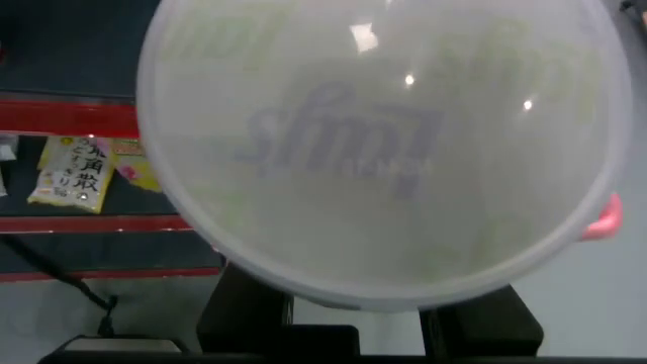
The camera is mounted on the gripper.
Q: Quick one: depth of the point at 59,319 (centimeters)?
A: 100.9 centimeters
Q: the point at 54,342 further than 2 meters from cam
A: No
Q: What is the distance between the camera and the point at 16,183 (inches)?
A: 26.9 inches
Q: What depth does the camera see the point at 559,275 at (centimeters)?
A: 148.2 centimeters
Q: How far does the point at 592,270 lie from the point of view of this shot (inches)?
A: 60.3 inches
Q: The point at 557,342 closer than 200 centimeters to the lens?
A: Yes
